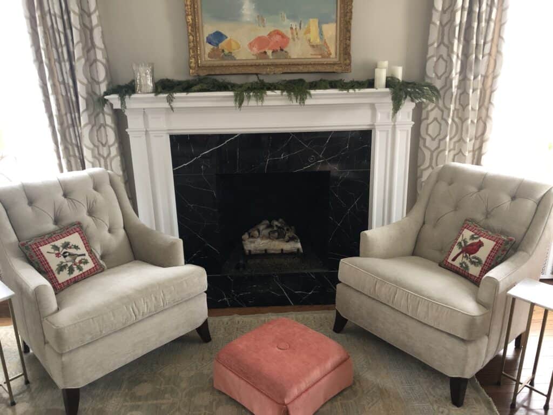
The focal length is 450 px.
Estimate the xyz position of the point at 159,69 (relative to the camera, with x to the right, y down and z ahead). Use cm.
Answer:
(-79, -93, 304)

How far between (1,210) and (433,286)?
7.02ft

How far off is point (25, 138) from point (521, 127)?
136 inches

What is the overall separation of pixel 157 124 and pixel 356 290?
1653 millimetres

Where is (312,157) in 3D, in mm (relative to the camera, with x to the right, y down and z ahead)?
(250, -343, 3082)

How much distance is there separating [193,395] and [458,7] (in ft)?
9.07

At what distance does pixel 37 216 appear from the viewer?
91.2 inches

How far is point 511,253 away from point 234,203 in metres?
1.94

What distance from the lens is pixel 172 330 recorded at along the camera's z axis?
2.32 metres

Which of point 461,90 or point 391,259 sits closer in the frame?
point 391,259

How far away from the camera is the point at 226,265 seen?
10.9 ft

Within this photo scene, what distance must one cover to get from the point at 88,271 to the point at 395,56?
2.37m

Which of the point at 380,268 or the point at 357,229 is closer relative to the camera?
the point at 380,268

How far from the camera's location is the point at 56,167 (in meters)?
3.13

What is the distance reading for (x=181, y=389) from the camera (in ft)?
7.20

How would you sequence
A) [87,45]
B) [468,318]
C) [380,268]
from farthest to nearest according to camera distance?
[87,45], [380,268], [468,318]

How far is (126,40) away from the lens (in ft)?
9.80

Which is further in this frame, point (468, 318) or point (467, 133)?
point (467, 133)

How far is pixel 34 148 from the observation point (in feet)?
10.3

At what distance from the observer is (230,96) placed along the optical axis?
2842 millimetres

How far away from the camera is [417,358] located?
224 centimetres

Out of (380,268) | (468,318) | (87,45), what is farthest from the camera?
(87,45)

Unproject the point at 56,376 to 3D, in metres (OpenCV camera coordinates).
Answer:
(-0.96, 0.74, 1.96)
